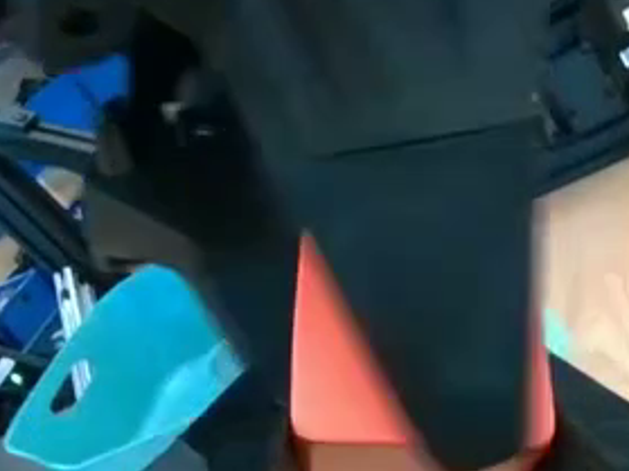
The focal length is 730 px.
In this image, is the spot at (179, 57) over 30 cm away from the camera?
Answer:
no
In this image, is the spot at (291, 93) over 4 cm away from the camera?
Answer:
yes
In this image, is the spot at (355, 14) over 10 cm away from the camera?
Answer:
no
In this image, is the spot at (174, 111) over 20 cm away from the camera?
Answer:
no
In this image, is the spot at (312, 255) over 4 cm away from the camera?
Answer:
yes
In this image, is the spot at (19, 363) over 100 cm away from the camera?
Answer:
no
